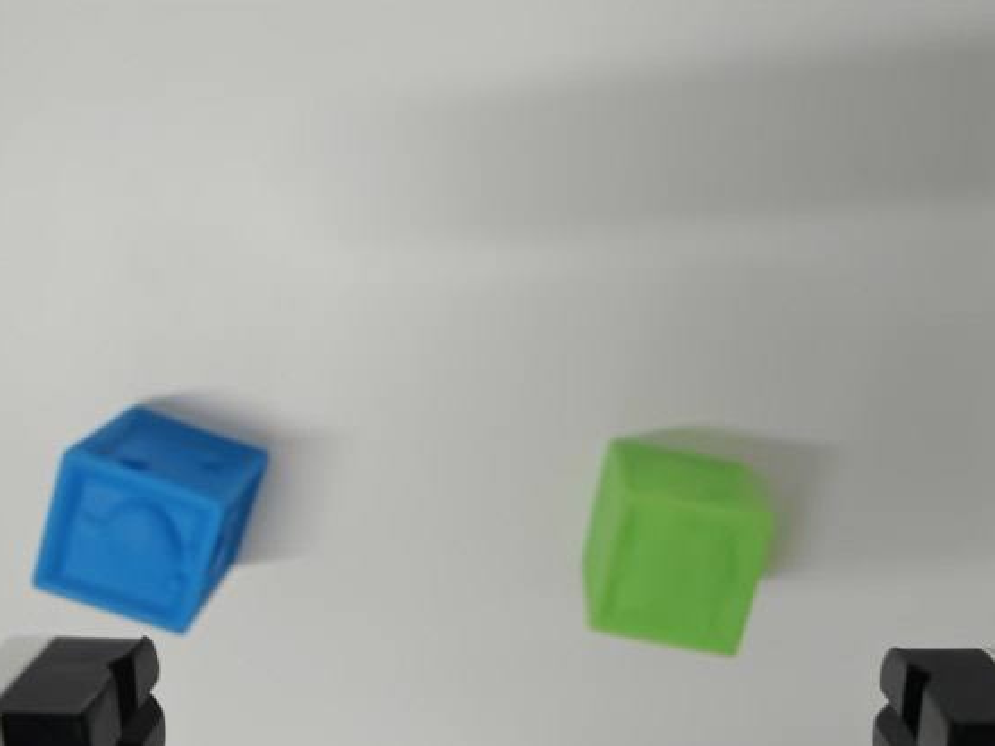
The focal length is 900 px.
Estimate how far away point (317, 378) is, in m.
0.346
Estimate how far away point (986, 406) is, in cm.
34.8
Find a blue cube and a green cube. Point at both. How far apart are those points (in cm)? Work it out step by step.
Blue cube: at (153, 505), depth ≈ 30.7 cm
Green cube: at (680, 519), depth ≈ 30.9 cm
Offset in the image plane ≈ 17.9 cm
Depth offset = 30.9 − 30.7 = 0.2 cm
Distance = √(offset in the image plane² + depth offset²) = √(17.9² + 0.2²) = 17.9 cm
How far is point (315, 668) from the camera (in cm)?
38.5
